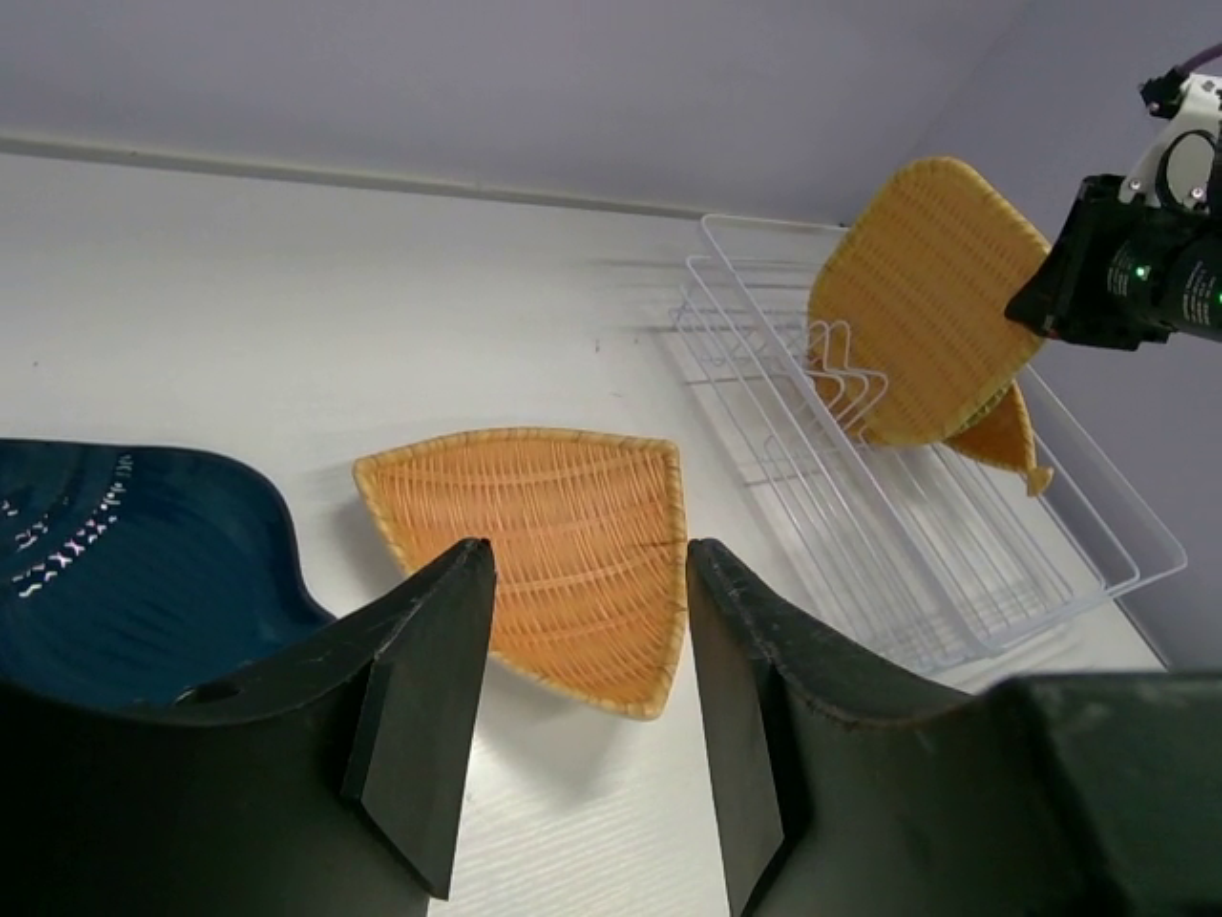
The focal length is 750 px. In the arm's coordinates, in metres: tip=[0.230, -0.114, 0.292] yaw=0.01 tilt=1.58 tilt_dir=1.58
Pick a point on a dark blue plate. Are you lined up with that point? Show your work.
Dark blue plate: at (149, 574)
Going straight down, the gripper lands at: (375, 856)
Gap right in the picture ≈ -0.136 m
Gap up in the picture ≈ 0.113 m
Picture right, in the arm's axes = (cos(yaw), sin(yaw)) = (cos(0.01), sin(0.01)) = (1.000, 0.010)
Picture up, in the arm's axes = (-sin(yaw), cos(yaw)) = (-0.010, 1.000)
Move = gap right × picture right + gap up × picture up = -0.136 × (1.000, 0.010) + 0.113 × (-0.010, 1.000) = (-0.137, 0.112) m
Goal = tip + move = (0.230, -0.114) + (-0.137, 0.112) = (0.093, -0.002) m
Distance to move = √((-0.137)² + 0.112²) = 0.177 m
Lined up (within 0.02 m)? 0.177 ≥ 0.02, so no
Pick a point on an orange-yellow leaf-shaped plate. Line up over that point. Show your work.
Orange-yellow leaf-shaped plate: at (579, 511)
Going straight down, the gripper lands at: (375, 856)
Gap right in the picture ≈ 0.085 m
Gap up in the picture ≈ 0.204 m
Picture right, in the arm's axes = (cos(yaw), sin(yaw)) = (cos(0.01), sin(0.01)) = (1.000, 0.010)
Picture up, in the arm's axes = (-sin(yaw), cos(yaw)) = (-0.010, 1.000)
Move = gap right × picture right + gap up × picture up = 0.085 × (1.000, 0.010) + 0.204 × (-0.010, 1.000) = (0.083, 0.205) m
Goal = tip + move = (0.230, -0.114) + (0.083, 0.205) = (0.313, 0.091) m
Distance to move = √(0.083² + 0.205²) = 0.221 m
Lined up already (within 0.02 m)? 0.221 ≥ 0.02, so no
